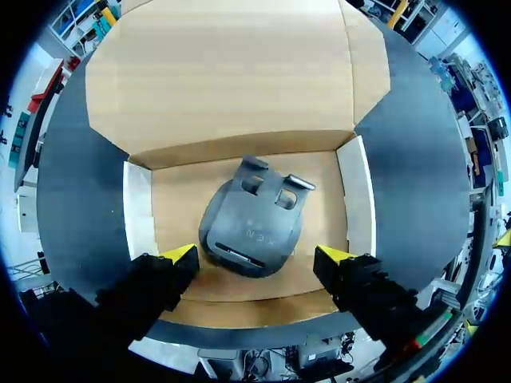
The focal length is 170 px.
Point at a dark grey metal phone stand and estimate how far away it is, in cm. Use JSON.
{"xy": [251, 231], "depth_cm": 12.0}
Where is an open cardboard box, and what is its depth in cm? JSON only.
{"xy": [354, 200], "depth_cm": 12.6}
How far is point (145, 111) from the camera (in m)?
0.09
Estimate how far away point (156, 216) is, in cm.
13.9
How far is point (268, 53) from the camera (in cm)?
8.3
